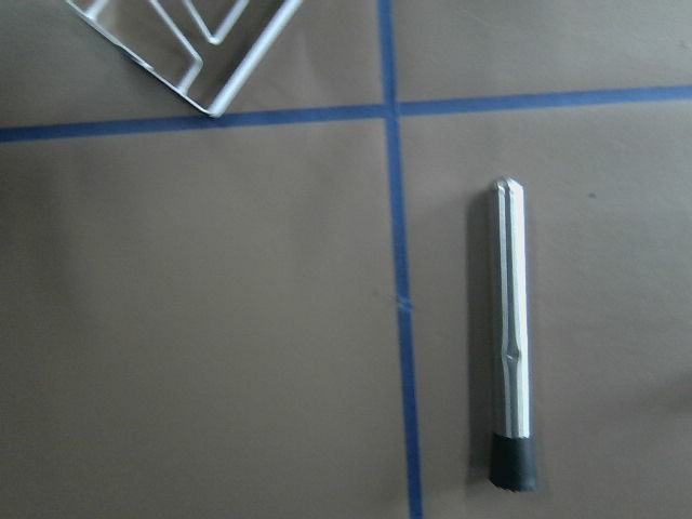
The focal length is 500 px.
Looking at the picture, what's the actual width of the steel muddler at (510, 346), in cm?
Best guess: 2.4 cm.

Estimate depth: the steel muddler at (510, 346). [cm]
Its depth is about 35.1 cm.

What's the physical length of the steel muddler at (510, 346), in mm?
It measures roughly 215 mm.

